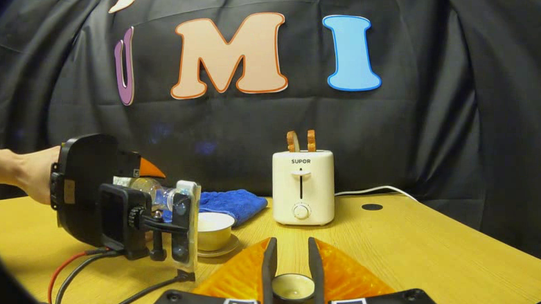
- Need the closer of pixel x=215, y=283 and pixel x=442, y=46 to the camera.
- Pixel x=215, y=283.
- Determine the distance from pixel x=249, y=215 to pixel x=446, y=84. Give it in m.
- 0.736 m.
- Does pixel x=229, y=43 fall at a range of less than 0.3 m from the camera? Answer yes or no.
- No.
